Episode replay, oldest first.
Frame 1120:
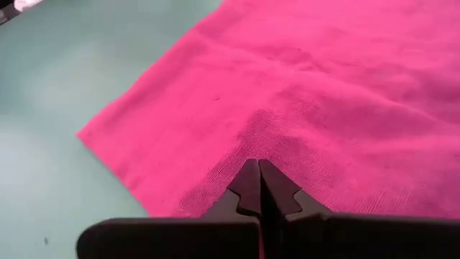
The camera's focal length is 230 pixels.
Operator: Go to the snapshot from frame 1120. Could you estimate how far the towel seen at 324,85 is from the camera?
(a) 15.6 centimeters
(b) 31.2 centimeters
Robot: (a)
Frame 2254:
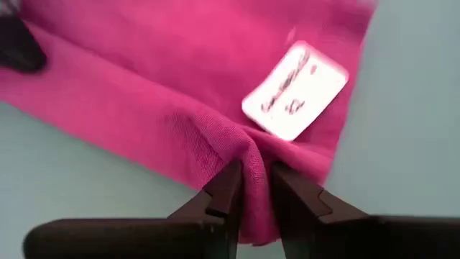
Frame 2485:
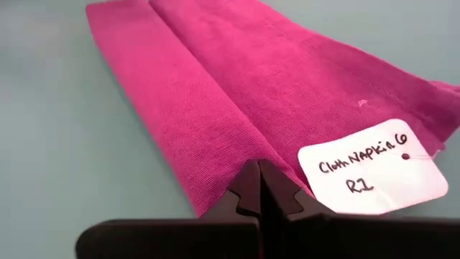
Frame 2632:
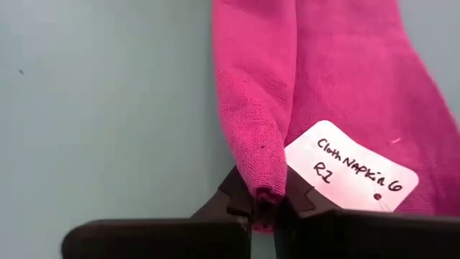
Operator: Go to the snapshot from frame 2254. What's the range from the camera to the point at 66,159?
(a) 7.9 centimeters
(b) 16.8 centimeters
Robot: (b)
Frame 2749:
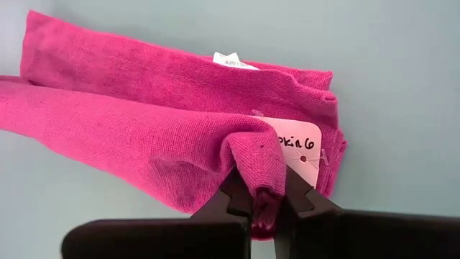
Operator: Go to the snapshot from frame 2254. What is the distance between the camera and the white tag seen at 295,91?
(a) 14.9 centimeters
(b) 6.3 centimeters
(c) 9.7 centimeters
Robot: (a)
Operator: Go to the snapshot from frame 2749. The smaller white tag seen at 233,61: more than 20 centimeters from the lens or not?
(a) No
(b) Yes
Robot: (a)
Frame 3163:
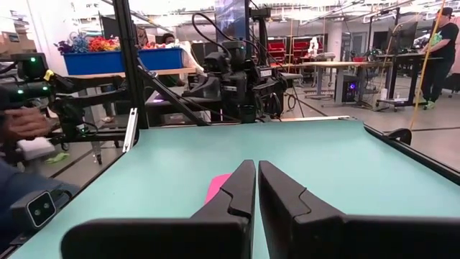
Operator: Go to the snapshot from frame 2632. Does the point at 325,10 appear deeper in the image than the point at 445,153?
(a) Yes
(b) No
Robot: (a)
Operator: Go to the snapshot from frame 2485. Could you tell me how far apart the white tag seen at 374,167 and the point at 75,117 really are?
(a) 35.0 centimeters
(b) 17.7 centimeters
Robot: (b)
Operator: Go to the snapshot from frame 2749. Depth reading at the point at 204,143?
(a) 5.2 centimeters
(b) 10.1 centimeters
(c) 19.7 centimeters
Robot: (b)
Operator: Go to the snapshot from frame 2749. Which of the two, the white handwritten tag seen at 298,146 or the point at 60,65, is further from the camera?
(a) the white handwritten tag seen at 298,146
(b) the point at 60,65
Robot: (b)
